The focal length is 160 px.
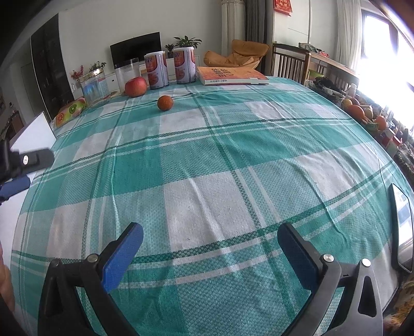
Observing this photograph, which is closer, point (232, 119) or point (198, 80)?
point (232, 119)

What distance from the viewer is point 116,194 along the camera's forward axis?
161mm

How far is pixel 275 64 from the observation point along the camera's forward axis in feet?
5.56

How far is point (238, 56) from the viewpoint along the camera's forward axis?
1.68m

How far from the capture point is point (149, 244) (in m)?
0.12

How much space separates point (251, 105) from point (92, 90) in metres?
0.48

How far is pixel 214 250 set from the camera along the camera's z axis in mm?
122

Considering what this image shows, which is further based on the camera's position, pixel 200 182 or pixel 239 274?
pixel 200 182

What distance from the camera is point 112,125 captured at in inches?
10.93

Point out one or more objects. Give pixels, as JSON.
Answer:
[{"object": "phone", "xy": [402, 227]}]

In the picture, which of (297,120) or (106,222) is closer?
(106,222)

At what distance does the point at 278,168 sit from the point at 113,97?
1.805 feet

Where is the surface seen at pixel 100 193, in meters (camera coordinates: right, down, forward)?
(-0.133, 0.019, 0.162)

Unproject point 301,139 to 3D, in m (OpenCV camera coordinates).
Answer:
(0.149, -0.062, 0.222)

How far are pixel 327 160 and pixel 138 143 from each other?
0.29 m

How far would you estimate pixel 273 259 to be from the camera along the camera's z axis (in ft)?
0.37

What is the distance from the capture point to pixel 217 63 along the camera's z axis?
5.064 ft

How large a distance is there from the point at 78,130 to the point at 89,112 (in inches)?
4.89
